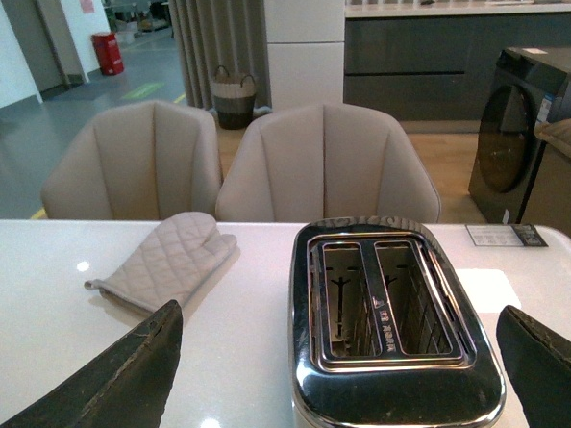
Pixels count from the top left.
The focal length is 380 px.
Is the toaster seen at 389,332 within a radius of 10 cm around the gripper fingertips?
A. Yes
B. No
Answer:
B. No
